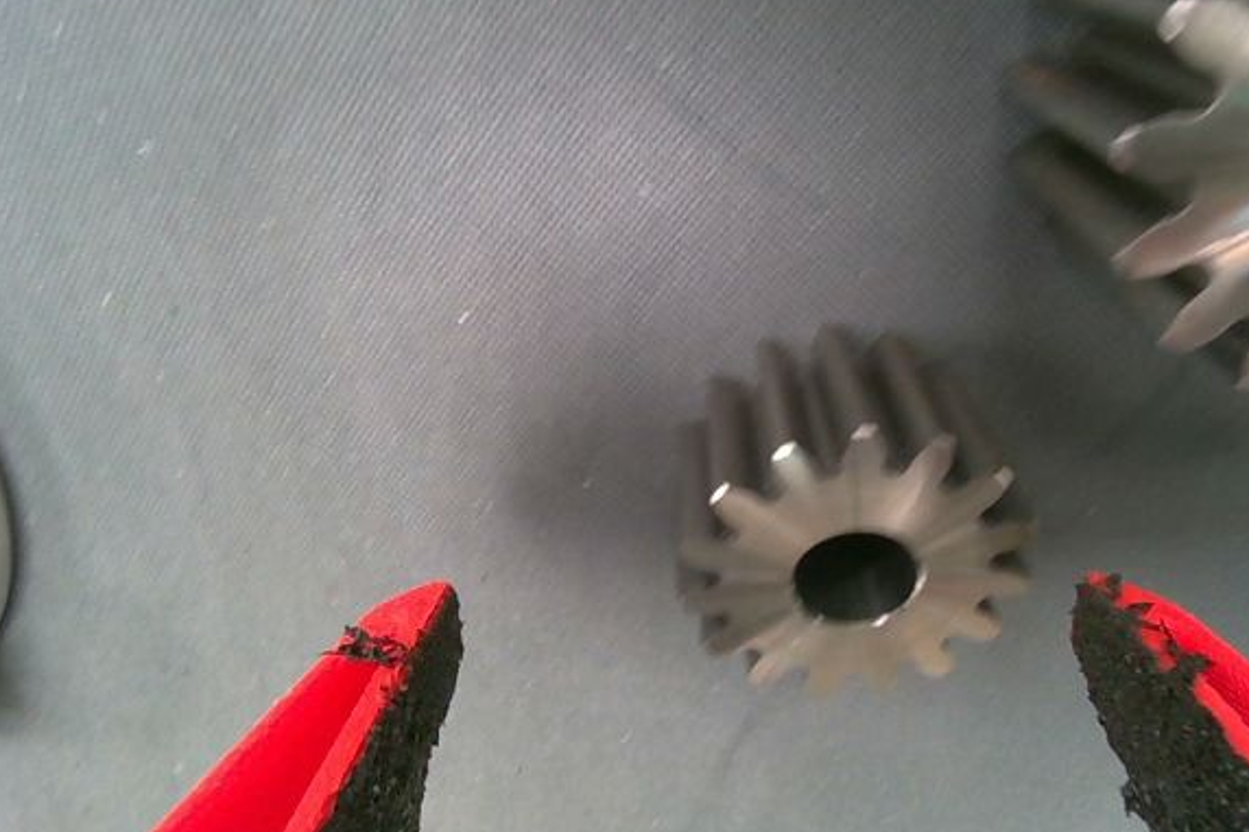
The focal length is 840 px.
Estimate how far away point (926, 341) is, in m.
0.11
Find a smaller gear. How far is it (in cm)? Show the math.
Position in the image: (859, 509)
Edges: (683, 498), (1030, 517)
Size in pixels = sqrt((1030 - 683)^2 + (517 - 498)^2) = 348 px
True size ≈ 4.1 cm
Distance = focal length * true size / size in pixels = 840 * 4.1 / 348 = 9.9 cm
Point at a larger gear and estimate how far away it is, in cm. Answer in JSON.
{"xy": [1212, 132], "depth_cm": 6.9}
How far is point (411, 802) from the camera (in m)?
0.08
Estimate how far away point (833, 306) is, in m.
0.11
